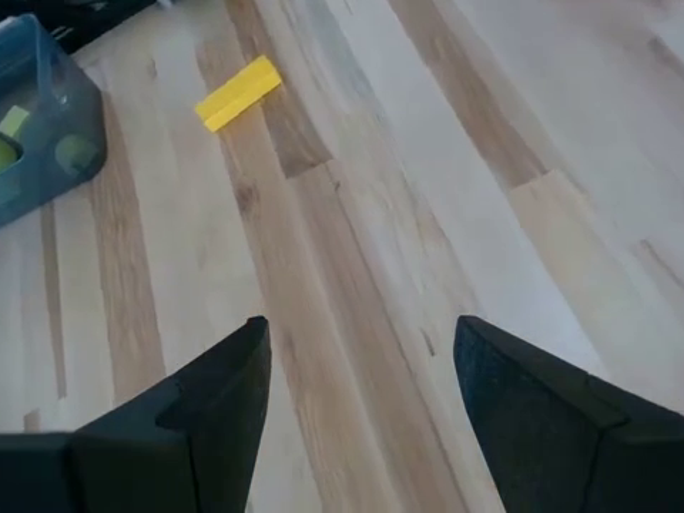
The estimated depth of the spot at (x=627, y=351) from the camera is 25.1 cm.
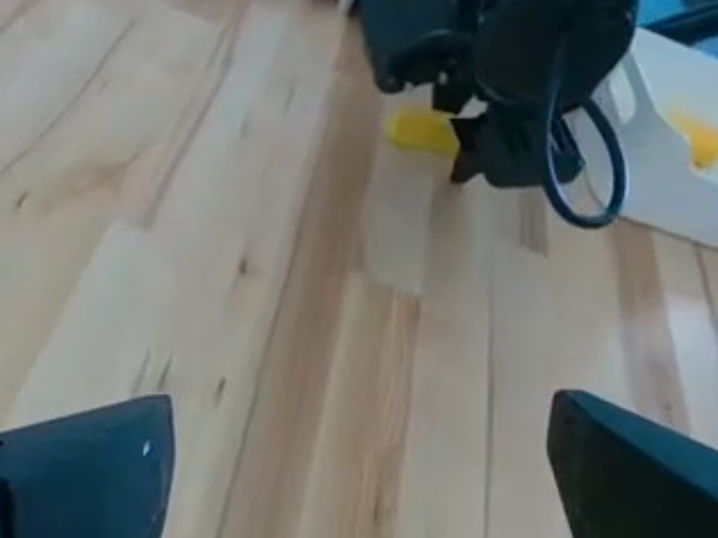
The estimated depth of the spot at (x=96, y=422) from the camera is 8.7 cm.
